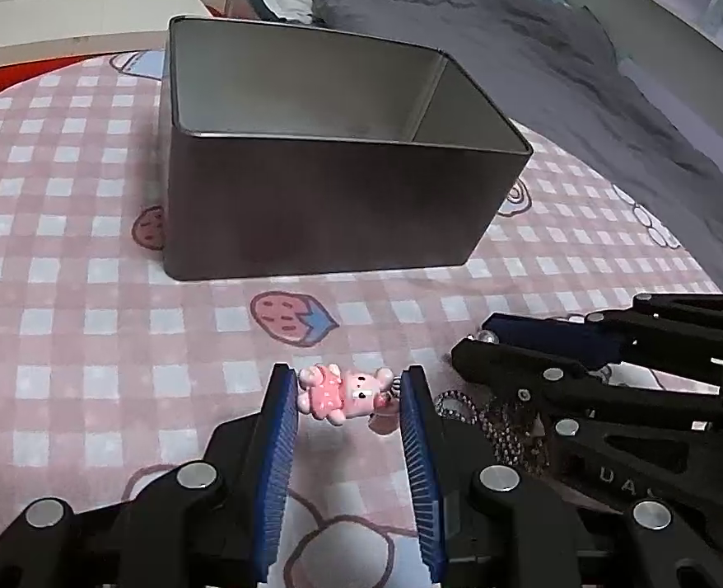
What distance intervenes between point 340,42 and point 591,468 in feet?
0.68

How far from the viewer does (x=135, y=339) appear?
163mm

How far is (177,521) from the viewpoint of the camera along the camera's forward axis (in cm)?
6.8

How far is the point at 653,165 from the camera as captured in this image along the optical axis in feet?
3.07

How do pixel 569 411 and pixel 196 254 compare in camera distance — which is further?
pixel 196 254

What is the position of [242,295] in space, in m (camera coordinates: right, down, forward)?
(-0.045, 0.001, 0.190)

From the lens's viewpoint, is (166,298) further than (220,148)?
Yes

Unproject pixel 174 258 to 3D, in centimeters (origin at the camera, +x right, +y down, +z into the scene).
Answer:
(-6.8, -1.2, 17.8)

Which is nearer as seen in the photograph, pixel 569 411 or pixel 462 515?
pixel 462 515

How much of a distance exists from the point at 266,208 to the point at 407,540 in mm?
119

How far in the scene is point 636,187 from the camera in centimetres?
83.3

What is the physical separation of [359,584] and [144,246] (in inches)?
5.74

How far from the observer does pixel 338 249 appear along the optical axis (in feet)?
0.66

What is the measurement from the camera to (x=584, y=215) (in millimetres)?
315

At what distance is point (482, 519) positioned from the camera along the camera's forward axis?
0.07 metres

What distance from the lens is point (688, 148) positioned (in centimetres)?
109.3

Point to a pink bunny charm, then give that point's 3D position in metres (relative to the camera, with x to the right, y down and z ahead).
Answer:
[338, 394], at (-0.006, 0.026, 0.129)

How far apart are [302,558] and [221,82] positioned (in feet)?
0.66
